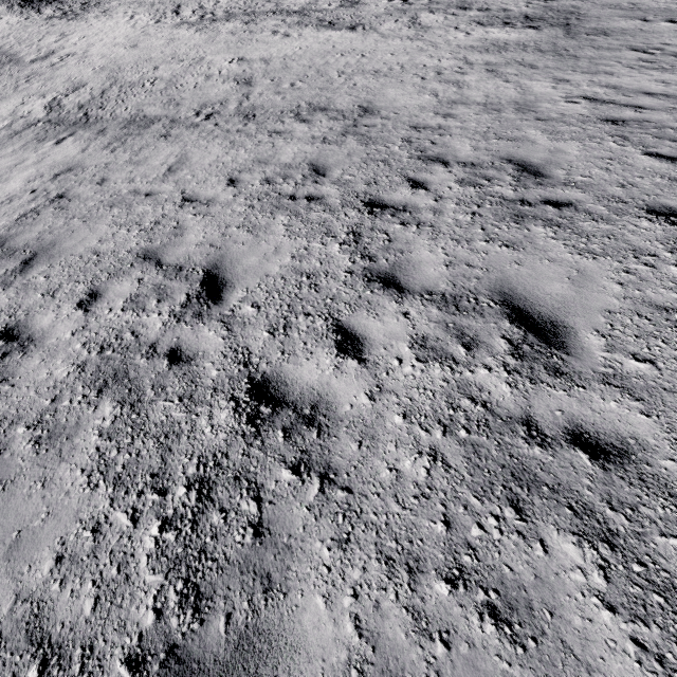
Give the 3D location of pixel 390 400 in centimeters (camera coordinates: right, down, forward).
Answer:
(49, 58, 315)

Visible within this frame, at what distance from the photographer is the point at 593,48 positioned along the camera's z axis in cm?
1138

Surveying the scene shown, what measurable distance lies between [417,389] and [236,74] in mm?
18164

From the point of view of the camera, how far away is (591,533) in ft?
7.24

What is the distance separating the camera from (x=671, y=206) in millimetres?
4742

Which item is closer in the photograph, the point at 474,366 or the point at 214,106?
the point at 474,366

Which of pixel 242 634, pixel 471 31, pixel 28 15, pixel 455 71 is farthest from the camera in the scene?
pixel 28 15

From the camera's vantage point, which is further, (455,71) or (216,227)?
(455,71)

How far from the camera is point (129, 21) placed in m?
30.1

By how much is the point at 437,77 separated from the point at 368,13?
13034mm

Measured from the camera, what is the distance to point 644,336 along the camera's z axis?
3254mm

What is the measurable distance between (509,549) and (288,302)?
335 cm

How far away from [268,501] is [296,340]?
1.77 meters

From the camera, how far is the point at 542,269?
415cm

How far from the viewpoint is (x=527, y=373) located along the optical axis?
315 cm

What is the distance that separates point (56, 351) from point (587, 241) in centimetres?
698

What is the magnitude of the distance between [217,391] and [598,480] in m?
3.32

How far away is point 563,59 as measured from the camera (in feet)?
36.2

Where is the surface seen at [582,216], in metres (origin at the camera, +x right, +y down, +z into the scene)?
(3.50, -1.76, 4.86)

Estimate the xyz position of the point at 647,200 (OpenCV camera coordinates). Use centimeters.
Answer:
(451, -201, 493)

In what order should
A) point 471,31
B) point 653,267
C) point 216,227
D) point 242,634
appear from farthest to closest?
point 471,31 > point 216,227 > point 653,267 > point 242,634

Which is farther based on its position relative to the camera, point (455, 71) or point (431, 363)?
point (455, 71)

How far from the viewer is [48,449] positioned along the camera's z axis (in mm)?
3219
